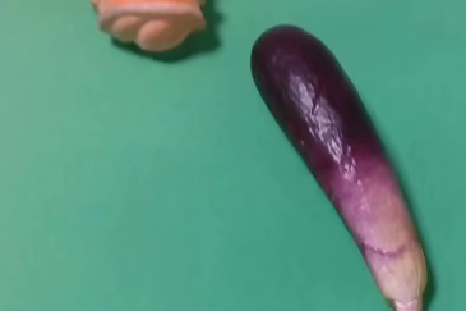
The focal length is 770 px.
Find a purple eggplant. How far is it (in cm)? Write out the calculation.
Location: (312, 97)
Edge pixels: (270, 30), (425, 286)
Span in pixels = √((425 - 270)² + (286 - 30)²) = 299 px
Physical span ≈ 12.5 cm
Depth = focal length × physical span / span in pixels = 770 × 12.5 / 299 = 32.2 cm
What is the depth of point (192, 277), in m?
0.322
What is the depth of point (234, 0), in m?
0.392
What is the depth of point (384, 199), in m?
0.311
